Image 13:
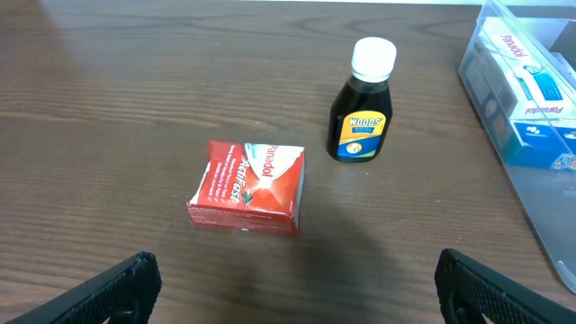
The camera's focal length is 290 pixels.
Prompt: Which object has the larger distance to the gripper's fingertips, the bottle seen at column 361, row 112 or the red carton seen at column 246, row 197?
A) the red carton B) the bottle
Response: B)

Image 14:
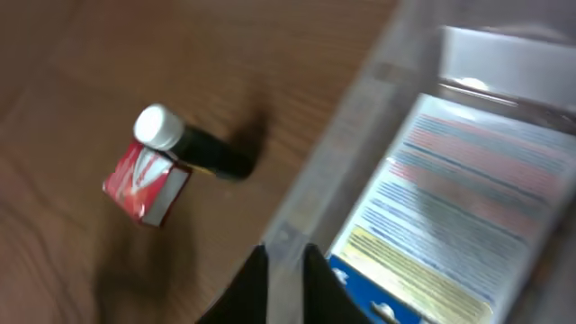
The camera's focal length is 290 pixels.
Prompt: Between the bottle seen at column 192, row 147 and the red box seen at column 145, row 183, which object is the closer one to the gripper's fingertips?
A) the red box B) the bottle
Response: B)

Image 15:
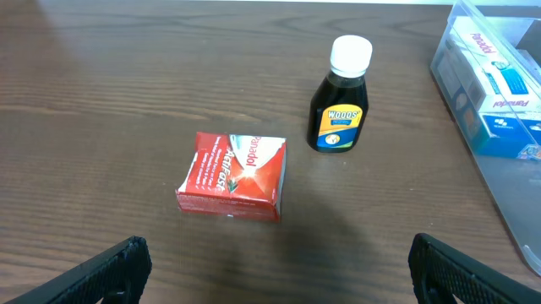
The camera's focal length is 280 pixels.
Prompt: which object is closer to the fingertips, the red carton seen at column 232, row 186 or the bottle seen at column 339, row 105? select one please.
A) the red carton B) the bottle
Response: A)

